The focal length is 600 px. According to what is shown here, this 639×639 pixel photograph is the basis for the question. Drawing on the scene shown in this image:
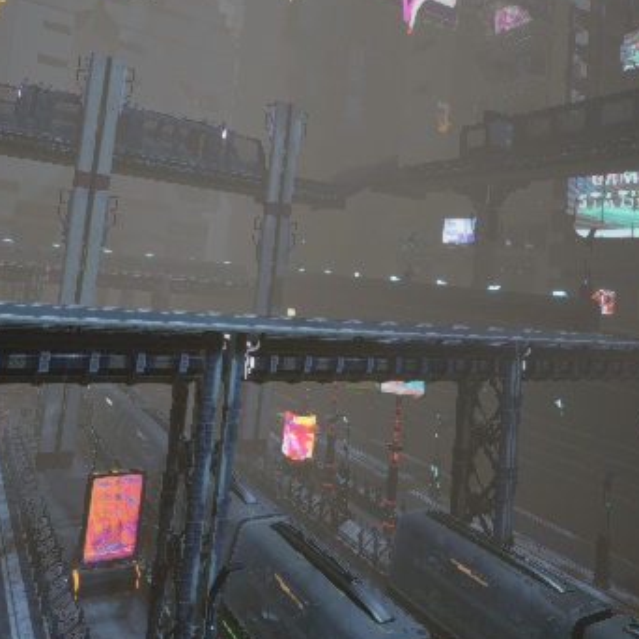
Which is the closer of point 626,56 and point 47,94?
point 47,94

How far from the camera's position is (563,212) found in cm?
5161

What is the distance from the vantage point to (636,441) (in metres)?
36.0

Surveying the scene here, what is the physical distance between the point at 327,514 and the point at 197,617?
1208cm

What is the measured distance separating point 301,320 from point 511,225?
43.8 m

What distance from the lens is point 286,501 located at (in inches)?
1556

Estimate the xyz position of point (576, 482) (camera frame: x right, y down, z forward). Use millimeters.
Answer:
(15576, 9414, 39046)

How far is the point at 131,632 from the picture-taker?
2482 centimetres

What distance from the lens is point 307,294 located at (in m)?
66.7

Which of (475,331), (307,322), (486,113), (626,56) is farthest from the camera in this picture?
(626,56)

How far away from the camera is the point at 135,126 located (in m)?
40.3

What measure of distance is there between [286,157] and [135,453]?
2372 cm

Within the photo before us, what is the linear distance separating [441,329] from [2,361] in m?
17.8

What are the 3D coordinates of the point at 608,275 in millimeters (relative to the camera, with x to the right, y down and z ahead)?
(23712, -4041, 49781)

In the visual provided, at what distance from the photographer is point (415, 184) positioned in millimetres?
54487

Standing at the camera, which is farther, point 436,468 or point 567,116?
point 567,116

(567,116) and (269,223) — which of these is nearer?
(269,223)

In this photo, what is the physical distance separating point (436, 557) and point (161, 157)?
3070 cm

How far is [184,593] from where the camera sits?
65.7ft

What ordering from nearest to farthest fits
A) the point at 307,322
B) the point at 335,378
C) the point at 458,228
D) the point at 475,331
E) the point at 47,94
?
the point at 335,378
the point at 307,322
the point at 475,331
the point at 47,94
the point at 458,228

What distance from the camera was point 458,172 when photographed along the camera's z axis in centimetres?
4871

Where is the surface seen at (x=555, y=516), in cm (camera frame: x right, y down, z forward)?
(1477, 1178, 4061)

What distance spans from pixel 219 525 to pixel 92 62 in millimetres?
31336
